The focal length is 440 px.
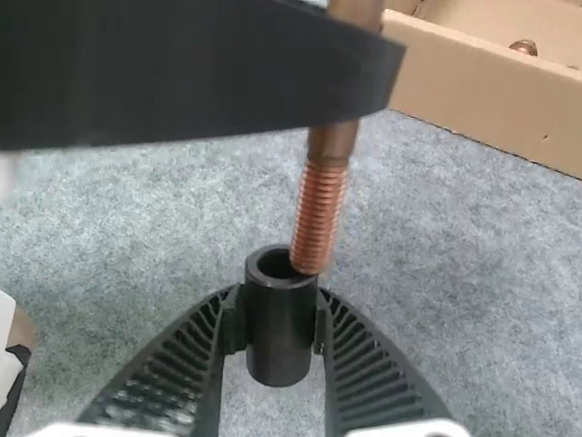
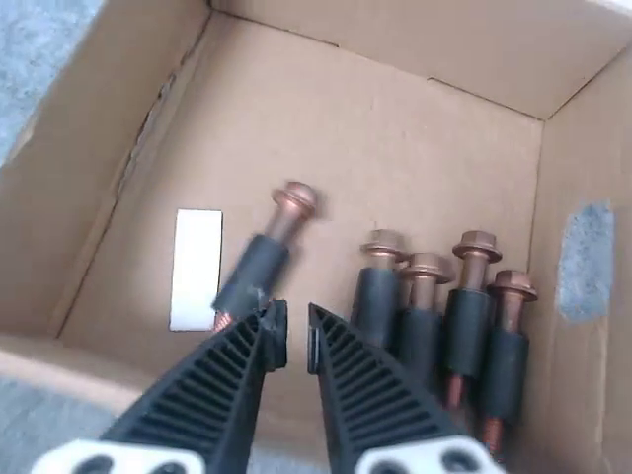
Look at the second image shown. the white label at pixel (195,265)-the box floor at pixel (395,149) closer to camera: white label
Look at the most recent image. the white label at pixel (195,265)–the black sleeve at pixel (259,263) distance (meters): 0.028
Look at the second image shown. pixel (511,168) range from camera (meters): 0.227
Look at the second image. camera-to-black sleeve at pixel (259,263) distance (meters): 0.178
